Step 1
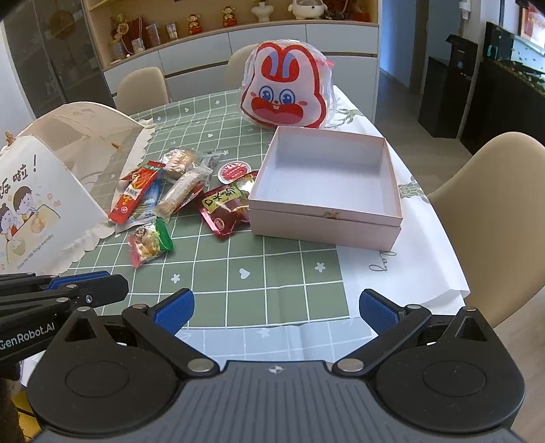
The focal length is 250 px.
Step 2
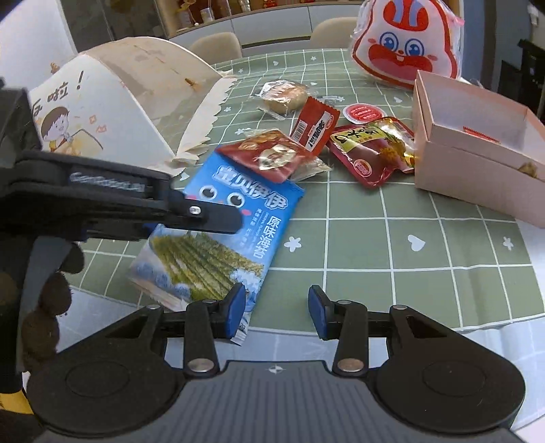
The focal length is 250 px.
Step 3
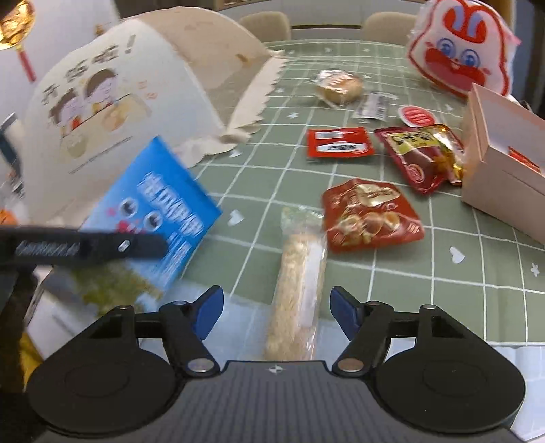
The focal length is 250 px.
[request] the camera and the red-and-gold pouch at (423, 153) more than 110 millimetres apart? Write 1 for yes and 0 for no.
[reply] 1
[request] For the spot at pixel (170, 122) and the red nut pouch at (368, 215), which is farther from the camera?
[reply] the spot at pixel (170, 122)
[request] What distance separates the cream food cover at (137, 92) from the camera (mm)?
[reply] about 269 millimetres
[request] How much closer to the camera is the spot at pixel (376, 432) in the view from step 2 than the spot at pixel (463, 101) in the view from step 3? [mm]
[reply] 290 millimetres
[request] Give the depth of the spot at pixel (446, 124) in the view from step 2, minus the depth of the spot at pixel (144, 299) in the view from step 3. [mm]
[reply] 120 millimetres
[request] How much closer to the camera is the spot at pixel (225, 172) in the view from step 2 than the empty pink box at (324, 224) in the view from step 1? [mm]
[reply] 124 millimetres
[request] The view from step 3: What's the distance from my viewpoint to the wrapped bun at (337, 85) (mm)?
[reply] about 314 millimetres
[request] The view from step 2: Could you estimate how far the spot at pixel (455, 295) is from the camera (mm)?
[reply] about 145 millimetres
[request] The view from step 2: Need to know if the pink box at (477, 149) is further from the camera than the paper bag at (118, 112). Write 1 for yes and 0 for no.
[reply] 0
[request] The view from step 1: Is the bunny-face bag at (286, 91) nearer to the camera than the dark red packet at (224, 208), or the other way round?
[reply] the dark red packet
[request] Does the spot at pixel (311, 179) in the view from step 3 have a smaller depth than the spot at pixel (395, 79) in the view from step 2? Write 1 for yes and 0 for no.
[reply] 1
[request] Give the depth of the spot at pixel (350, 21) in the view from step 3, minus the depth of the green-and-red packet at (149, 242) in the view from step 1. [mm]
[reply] 565 millimetres
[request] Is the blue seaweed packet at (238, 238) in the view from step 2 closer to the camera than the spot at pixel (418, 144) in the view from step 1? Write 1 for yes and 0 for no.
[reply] 1
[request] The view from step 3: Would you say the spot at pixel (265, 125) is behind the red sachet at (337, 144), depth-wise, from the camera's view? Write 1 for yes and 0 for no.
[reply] 1
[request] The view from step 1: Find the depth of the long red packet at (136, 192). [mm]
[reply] about 417 millimetres
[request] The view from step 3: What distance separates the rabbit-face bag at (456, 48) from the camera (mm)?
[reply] about 262 millimetres
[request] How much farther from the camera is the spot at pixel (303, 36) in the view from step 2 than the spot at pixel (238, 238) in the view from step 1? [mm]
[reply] 667 millimetres
